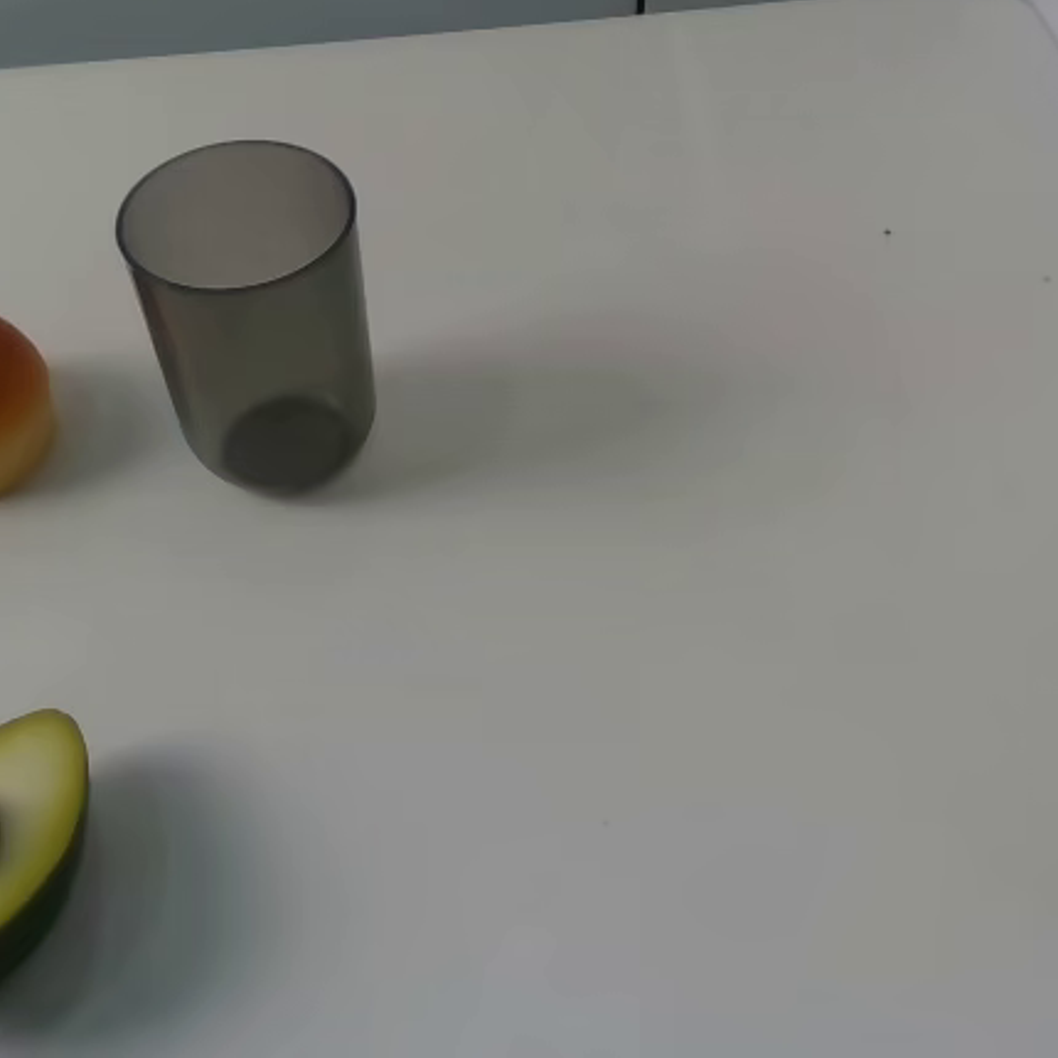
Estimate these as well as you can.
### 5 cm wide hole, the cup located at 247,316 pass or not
No

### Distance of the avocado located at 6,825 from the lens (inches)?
14.6 in

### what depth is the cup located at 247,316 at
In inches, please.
16.0 in

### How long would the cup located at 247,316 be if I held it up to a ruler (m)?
0.110 m

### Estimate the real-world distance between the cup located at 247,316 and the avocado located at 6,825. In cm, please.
14.5 cm

